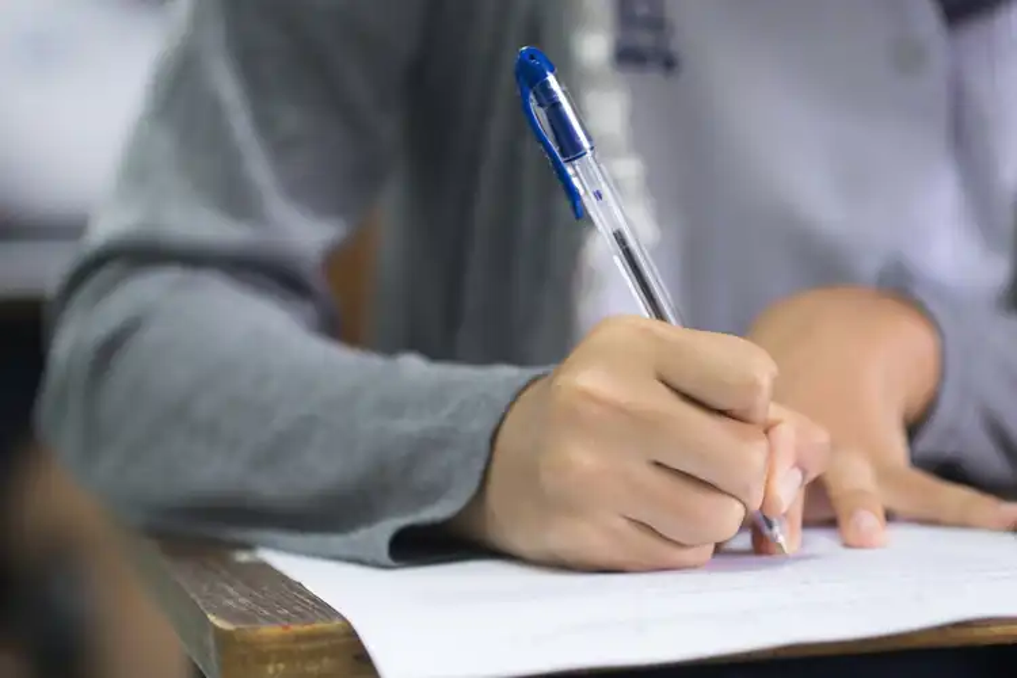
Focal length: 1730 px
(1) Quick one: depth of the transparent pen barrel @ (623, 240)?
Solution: The camera is 42.1 centimeters from the transparent pen barrel @ (623, 240).
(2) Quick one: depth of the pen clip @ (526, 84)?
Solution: The camera is 41.4 centimeters from the pen clip @ (526, 84).
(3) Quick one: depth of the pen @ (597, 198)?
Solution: The camera is 42.2 centimeters from the pen @ (597, 198).
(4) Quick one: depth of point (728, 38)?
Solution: The camera is 62.0 centimeters from point (728, 38).
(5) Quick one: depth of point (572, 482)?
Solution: The camera is 40.6 centimeters from point (572, 482).
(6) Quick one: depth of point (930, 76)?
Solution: The camera is 62.9 centimeters from point (930, 76).
